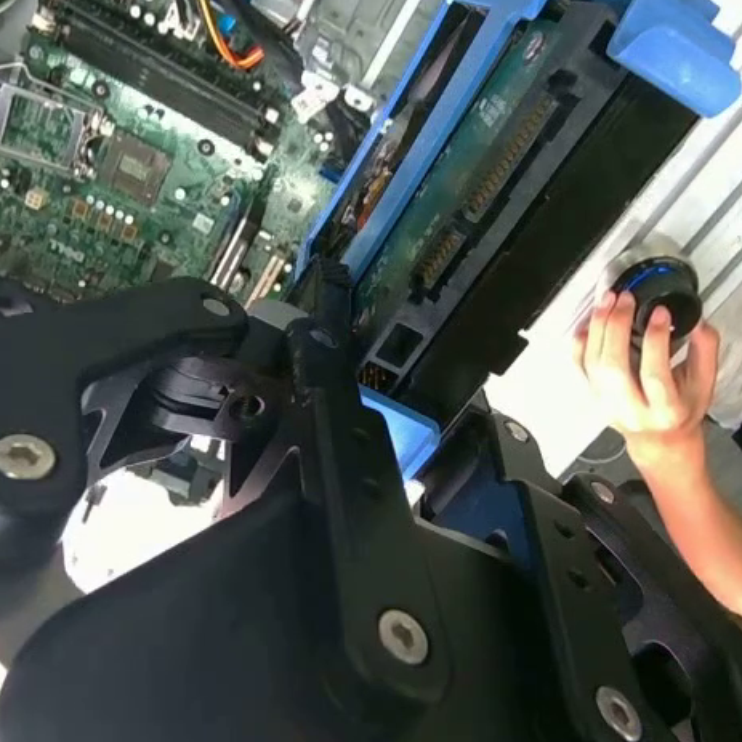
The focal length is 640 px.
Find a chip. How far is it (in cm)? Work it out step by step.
Location: (137, 167)
Edges: (106, 154), (162, 182)
Size in pixels = sqrt((162 - 106)^2 + (182 - 154)^2) = 63 px
True size ≈ 4.1 cm
Distance from the camera = focal length * true size / size in pixels = 640 * 4.1 / 63 = 41.7 cm
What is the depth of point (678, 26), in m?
0.094
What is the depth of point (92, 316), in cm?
9.2
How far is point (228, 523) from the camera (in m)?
0.077
